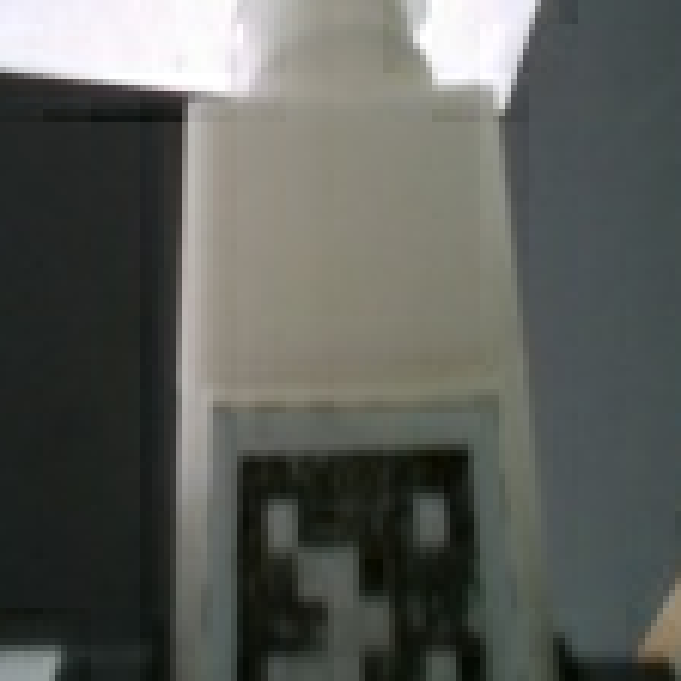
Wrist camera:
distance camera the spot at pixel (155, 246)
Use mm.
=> 278mm, roughly.
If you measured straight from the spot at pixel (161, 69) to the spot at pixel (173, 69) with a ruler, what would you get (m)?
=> That's roughly 0.003m.
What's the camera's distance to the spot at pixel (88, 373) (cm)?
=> The spot at pixel (88, 373) sits about 30.3cm away.
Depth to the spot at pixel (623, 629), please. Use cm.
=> Approximately 43.1cm.
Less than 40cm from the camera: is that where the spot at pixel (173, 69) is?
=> yes
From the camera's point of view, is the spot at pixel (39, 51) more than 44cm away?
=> no
